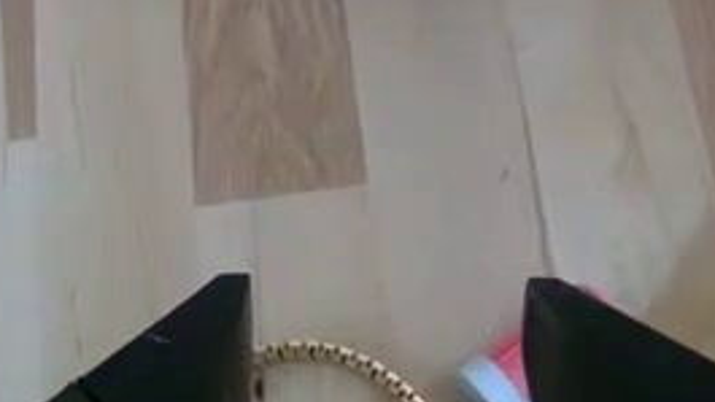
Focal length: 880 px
depth to point (557, 201) ... 22.8 cm
point (354, 365) distance from lens ... 21.7 cm
depth of point (621, 176) ... 22.9 cm
